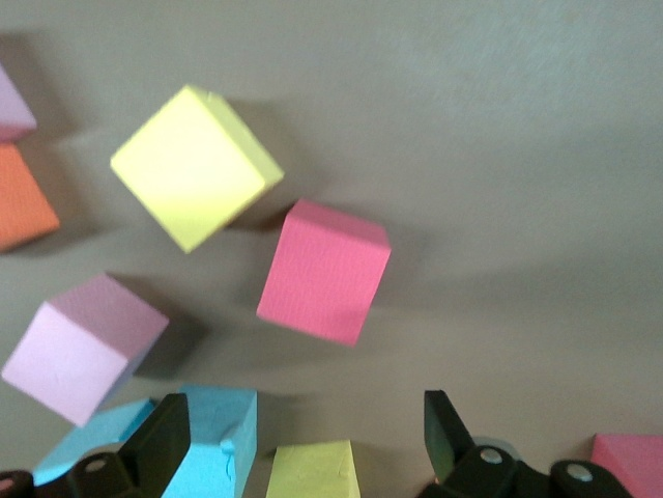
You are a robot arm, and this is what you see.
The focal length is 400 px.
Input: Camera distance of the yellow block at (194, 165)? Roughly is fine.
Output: 21 cm.
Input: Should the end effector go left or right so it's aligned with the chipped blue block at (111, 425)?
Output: Left.
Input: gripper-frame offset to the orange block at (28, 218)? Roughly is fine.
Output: 18 cm left / 7 cm up / 10 cm forward.
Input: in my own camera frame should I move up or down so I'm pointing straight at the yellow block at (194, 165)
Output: Up.
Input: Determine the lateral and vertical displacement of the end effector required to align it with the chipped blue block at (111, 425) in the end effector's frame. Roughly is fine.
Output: 15 cm left / 8 cm down.
